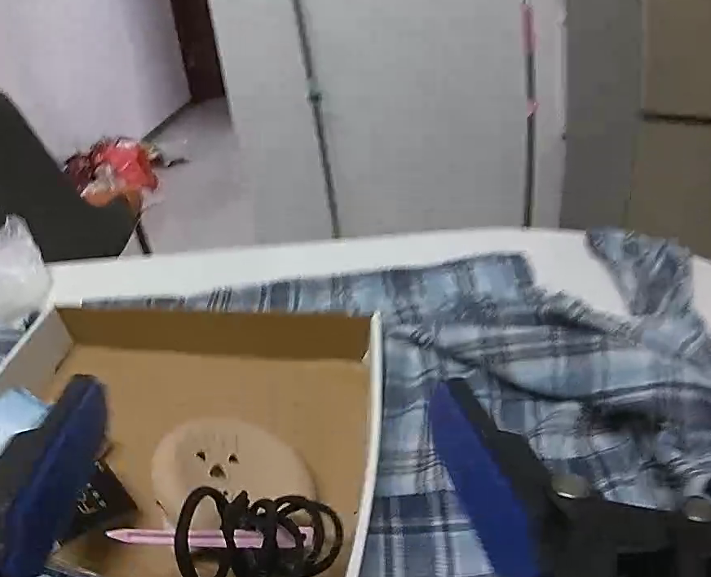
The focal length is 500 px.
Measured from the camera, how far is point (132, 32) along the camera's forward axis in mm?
2922

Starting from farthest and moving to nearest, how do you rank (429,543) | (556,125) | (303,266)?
(556,125) > (303,266) > (429,543)

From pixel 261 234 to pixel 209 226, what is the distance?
0.724 meters

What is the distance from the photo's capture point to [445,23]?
3.812ft

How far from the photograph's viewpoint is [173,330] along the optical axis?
32.8 cm

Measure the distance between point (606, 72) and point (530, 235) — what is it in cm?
74.1

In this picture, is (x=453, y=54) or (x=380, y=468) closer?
(x=380, y=468)

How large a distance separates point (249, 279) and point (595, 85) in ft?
3.267

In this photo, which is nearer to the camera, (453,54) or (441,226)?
(453,54)

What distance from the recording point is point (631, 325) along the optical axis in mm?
289

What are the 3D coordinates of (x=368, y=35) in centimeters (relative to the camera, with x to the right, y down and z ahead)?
(5.3, -65.4, 119.3)

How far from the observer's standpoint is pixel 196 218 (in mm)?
2254

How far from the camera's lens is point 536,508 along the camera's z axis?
7.4cm

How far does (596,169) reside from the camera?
3.601 feet

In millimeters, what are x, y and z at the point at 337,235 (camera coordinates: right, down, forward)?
(-53, -164, 1542)

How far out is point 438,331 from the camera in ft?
1.110

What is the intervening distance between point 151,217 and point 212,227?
1.341ft

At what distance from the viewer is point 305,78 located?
4.157ft

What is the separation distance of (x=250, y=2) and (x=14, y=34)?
62.34 inches

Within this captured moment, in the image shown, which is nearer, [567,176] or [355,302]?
[355,302]

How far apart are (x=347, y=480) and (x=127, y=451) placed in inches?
5.25

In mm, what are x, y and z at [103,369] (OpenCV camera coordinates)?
(-180, 62, 328)

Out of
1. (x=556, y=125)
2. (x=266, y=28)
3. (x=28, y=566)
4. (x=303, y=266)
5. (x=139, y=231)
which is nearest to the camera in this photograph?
(x=28, y=566)
